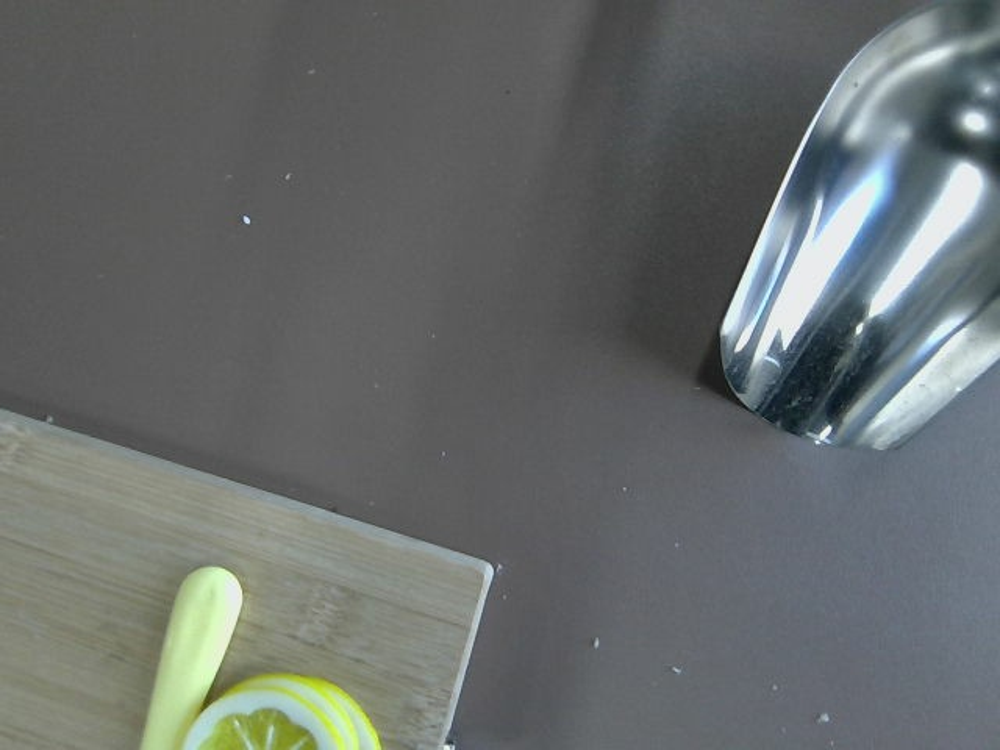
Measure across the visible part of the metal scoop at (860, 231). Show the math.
Physical span: about 12.3 cm
Edges: (860, 52), (860, 444)
Span in pixels = 444 - 52 = 392 px
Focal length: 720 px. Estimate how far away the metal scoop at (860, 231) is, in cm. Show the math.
Depth = focal length * physical span / span in pixels = 720 * 12.3 / 392 = 22.6 cm
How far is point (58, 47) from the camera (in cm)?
29.6
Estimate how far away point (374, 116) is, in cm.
28.0
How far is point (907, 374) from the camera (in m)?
0.231
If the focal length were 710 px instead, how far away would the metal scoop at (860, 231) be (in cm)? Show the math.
Depth = focal length * physical span / span in pixels = 710 * 12.3 / 392 = 22.3 cm
